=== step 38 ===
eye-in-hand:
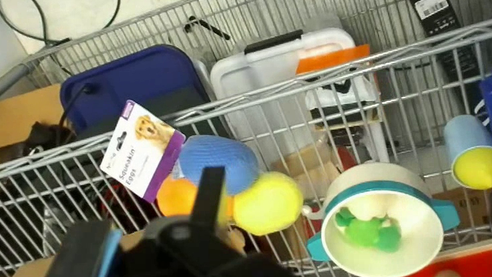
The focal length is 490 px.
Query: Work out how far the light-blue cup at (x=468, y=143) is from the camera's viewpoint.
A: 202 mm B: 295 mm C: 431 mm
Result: C
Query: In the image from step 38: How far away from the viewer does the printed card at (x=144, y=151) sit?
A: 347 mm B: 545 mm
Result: B
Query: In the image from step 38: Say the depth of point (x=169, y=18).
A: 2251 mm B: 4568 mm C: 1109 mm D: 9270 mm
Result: C
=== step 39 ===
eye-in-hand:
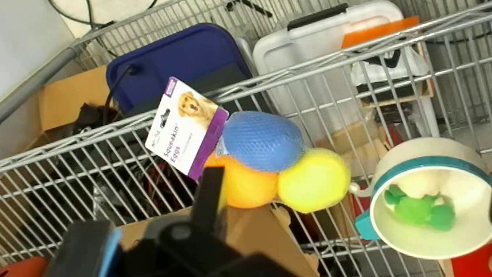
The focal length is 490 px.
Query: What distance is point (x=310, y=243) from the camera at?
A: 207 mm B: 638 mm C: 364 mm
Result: B
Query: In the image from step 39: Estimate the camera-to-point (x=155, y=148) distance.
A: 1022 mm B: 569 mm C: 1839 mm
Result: B
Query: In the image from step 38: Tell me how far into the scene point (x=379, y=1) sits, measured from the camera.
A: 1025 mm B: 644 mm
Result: A
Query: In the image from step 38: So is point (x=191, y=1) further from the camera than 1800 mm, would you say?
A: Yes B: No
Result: B
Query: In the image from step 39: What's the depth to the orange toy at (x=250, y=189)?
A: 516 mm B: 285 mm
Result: A
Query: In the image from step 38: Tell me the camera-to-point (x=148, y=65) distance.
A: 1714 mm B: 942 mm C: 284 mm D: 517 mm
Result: B
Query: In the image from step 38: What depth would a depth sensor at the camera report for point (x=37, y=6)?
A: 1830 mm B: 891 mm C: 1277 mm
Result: C
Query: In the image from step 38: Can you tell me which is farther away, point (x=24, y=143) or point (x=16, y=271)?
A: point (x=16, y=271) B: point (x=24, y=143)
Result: B
